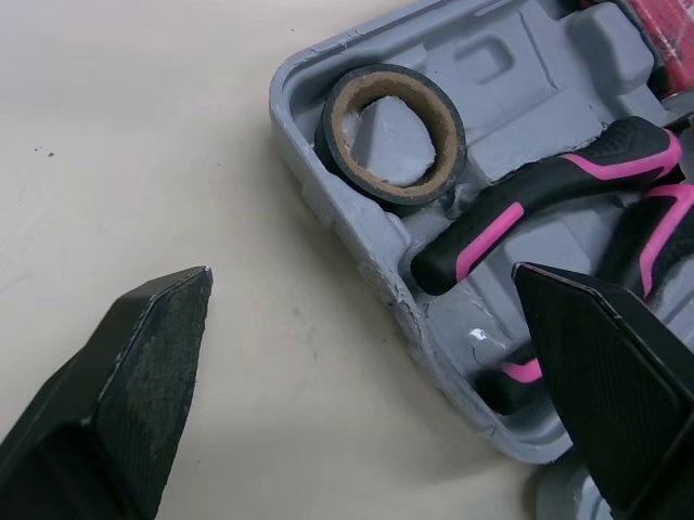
From where this photo was taken, how far away is the surface at 596,301? A rough figure will do. Write numbers in words. -> Seventy millimetres.
So how far away from us is the surface at 205,94 in this picture? A rough figure will do. Write numbers in words. -> One hundred twenty-three millimetres.
Which is closer: the surface at 591,60, the surface at 551,177? -> The surface at 551,177.
What is the depth value of the surface at 287,452? A rough figure will do. Write numbers in words. -> One hundred five millimetres.
